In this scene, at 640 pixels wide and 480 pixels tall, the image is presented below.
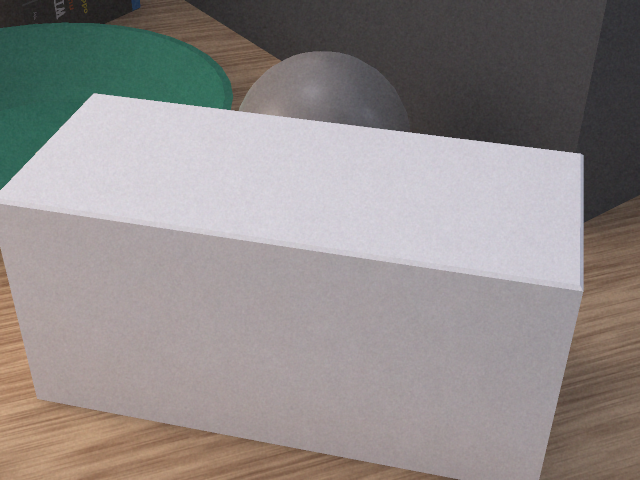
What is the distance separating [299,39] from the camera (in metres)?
0.388

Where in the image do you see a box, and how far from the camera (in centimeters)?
[301,282], 19.3 centimeters

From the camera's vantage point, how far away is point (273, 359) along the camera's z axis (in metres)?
0.208

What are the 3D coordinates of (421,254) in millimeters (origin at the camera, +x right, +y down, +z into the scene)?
(21, 3, 186)

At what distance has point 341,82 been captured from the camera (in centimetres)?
26.8

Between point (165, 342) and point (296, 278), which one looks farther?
point (165, 342)

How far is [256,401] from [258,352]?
0.016 metres

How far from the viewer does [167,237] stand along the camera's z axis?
0.638 feet

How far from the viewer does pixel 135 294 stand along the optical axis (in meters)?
0.207

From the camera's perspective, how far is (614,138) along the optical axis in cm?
29.2

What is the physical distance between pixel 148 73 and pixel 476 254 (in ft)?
0.703

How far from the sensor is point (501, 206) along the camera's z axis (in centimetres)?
20.0

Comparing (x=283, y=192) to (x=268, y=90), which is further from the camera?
(x=268, y=90)

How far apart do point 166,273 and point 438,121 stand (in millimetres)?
160

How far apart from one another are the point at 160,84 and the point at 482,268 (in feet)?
0.690

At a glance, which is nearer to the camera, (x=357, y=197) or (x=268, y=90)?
(x=357, y=197)

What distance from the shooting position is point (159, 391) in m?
0.224

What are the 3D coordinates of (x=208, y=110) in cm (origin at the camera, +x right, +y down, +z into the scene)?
(-2.9, -3.3, 23.5)
